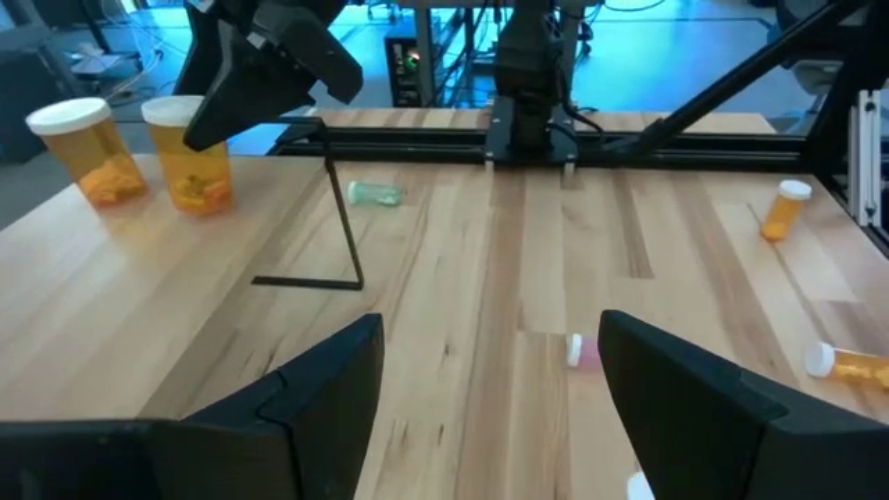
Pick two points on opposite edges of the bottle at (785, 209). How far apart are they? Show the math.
Real size ≈ 6.8 cm
Edge pixels: (773, 241), (798, 181)
Apparent size = √((798 − 773)² + (241 − 181)²) = 65 px
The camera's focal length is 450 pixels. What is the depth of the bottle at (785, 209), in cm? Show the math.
Distance from the camera = focal length × real size ÷ apparent size = 450 × 6.8 ÷ 65 = 47.1 cm
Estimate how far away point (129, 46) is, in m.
3.56
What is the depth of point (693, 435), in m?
0.07
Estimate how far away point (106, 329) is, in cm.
23.4
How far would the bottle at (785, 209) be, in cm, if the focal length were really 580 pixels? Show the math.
Distance from the camera = focal length × real size ÷ apparent size = 580 × 6.8 ÷ 65 = 60.7 cm
